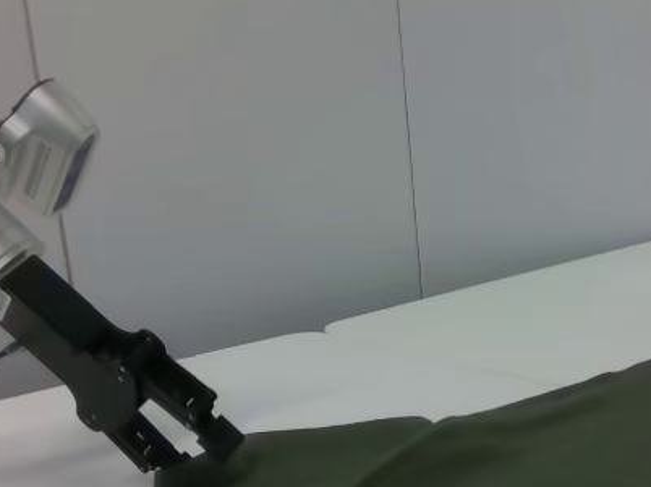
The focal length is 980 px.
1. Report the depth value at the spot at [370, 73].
110.3 cm
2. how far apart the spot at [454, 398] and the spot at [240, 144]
44.4 cm
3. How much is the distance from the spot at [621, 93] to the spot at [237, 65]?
51.4 cm
